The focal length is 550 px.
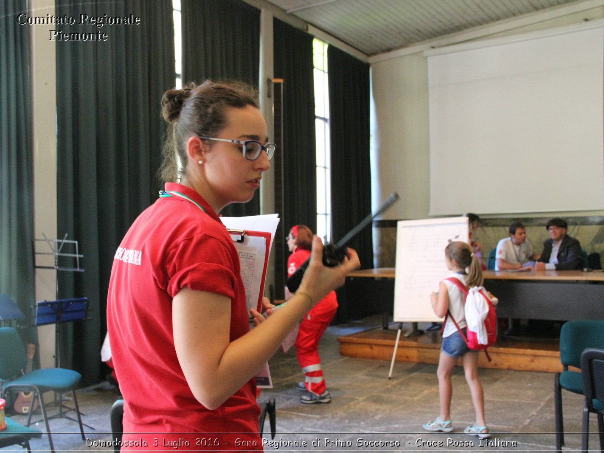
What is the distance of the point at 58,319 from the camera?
4027 millimetres

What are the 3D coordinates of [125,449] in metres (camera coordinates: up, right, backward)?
(-0.46, -0.36, -1.13)

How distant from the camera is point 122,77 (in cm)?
553

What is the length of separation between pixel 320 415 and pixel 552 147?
6.13 meters

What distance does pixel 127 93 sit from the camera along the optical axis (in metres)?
5.63

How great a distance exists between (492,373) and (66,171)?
4500mm

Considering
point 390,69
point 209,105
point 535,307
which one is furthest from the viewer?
point 390,69

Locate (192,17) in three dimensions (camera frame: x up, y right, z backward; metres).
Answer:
(2.48, -1.30, -6.54)

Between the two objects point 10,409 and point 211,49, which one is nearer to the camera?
point 10,409

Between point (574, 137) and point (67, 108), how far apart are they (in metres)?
6.98

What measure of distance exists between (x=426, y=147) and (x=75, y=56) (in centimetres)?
625

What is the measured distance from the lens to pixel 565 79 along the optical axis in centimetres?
824

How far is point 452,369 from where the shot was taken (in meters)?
3.74

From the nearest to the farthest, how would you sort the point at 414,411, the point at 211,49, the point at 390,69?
the point at 414,411 → the point at 211,49 → the point at 390,69

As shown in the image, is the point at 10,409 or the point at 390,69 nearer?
the point at 10,409

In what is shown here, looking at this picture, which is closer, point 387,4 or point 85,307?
point 85,307

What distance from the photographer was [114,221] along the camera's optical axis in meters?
5.40

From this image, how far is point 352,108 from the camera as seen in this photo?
9618mm

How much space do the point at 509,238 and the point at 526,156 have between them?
6.53 feet

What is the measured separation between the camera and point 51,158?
16.0 feet

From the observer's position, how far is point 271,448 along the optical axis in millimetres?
3603

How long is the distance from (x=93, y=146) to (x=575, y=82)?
270 inches

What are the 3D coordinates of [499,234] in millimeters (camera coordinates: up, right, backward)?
(-137, 3192, -8876)
